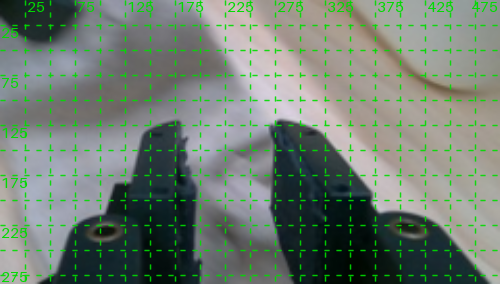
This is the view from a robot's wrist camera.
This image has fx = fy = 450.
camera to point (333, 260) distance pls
Its depth is about 79 millimeters.
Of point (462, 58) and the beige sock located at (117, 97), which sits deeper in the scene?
The farther one is point (462, 58).
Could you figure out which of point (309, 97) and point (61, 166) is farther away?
Looks like point (309, 97).
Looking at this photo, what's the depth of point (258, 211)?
137 millimeters from the camera.
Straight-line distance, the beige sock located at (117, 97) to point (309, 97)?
Straight line: 78 millimeters.
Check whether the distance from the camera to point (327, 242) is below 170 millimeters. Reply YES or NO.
YES.
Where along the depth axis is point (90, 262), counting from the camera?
Its depth is about 60 millimeters.
